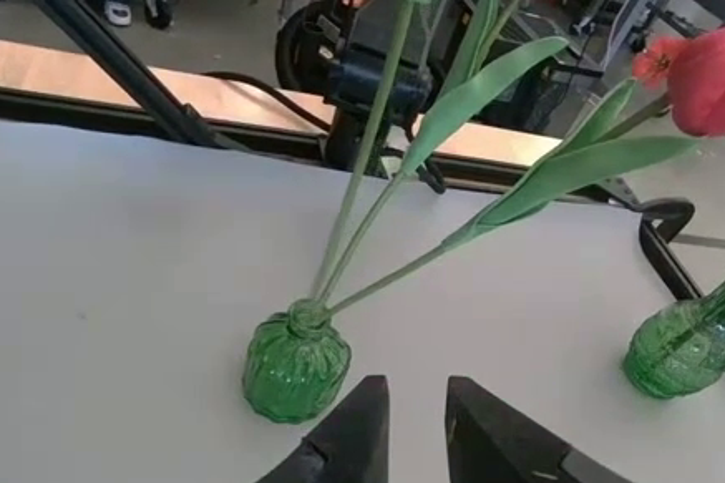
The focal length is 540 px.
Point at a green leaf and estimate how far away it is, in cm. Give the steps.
Pixel: (468, 98)
Opposite edges: (405, 154), (543, 38)
Size in the image = √((543 − 405)² + (154 − 38)²) = 180 px
Physical size ≈ 8.9 cm
Distance from the camera = focal length × physical size / size in the image = 540 × 8.9 / 180 = 26.7 cm
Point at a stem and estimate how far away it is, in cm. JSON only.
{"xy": [442, 248], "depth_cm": 25.8}
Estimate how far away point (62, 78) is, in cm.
51.0
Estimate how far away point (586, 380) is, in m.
0.466
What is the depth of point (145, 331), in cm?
37.2
